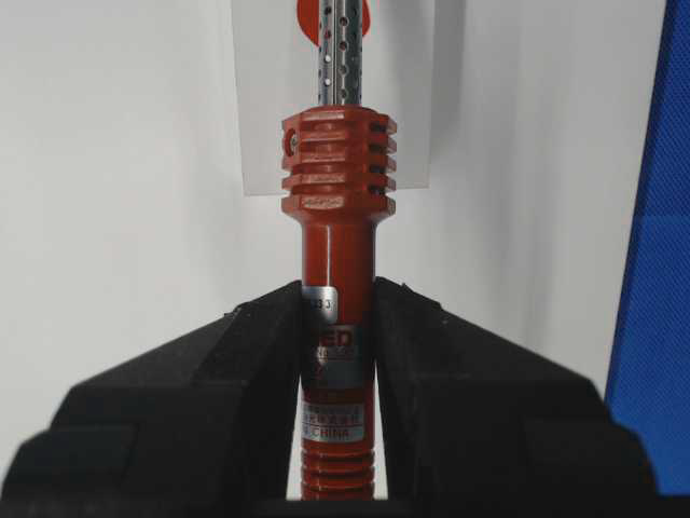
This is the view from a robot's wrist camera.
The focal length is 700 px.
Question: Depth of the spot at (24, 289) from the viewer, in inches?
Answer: 9.2 in

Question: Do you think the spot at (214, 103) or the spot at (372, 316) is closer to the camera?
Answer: the spot at (372, 316)

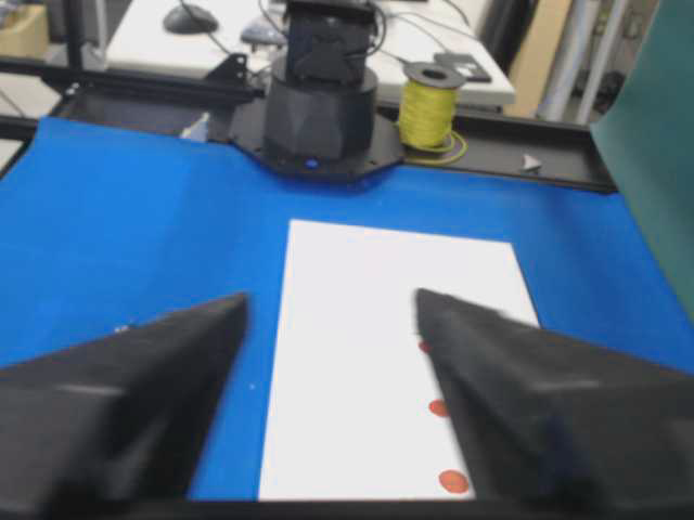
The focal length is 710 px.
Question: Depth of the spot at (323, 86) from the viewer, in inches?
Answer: 30.1 in

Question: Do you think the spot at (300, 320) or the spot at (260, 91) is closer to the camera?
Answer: the spot at (300, 320)

